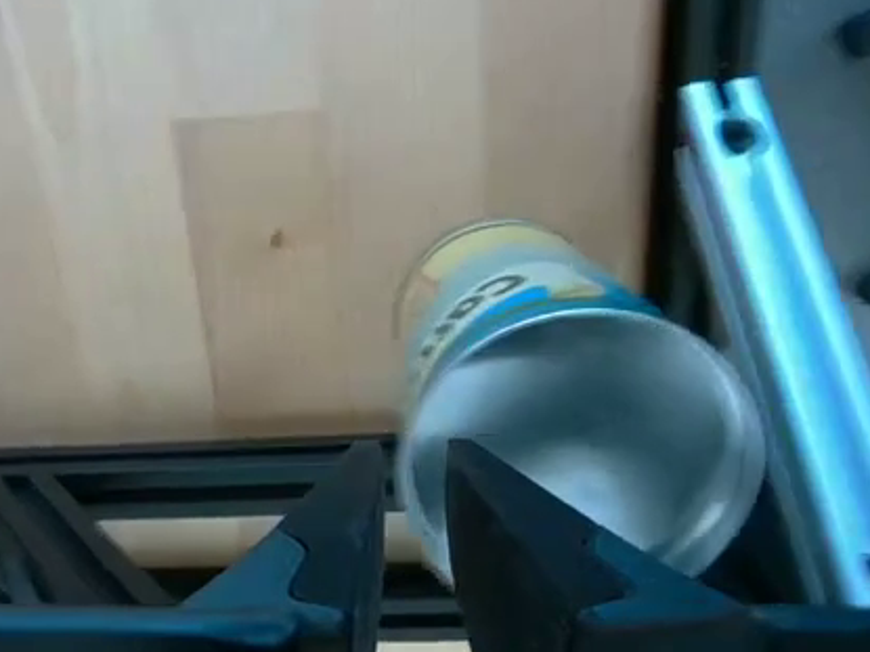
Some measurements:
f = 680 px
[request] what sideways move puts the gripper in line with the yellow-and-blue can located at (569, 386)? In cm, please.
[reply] Roughly 3.0cm to the right.
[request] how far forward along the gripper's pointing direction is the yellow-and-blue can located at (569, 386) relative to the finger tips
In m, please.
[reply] 0.016m in the pointing direction.
